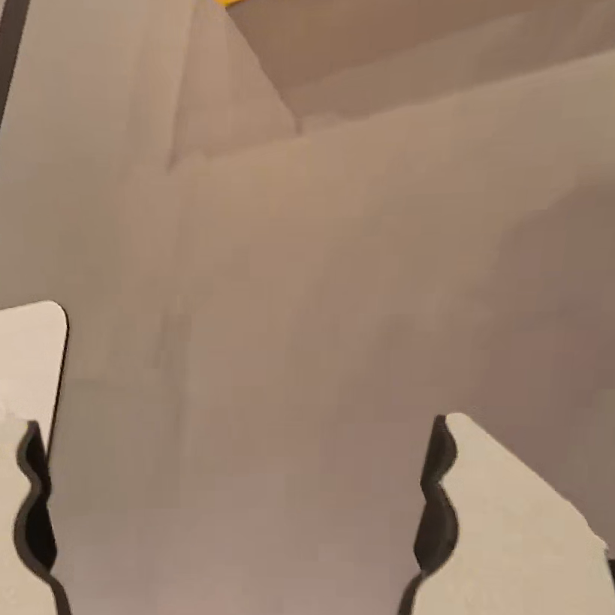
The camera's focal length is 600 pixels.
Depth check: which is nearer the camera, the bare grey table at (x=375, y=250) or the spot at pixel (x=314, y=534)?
The spot at pixel (x=314, y=534)

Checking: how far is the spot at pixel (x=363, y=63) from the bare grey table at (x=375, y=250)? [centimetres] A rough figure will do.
12 cm

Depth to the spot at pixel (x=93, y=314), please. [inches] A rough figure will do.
17 in

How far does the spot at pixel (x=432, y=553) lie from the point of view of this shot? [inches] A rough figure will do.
4 in

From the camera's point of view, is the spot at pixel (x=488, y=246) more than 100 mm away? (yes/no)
Yes

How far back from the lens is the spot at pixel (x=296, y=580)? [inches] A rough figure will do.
11 in

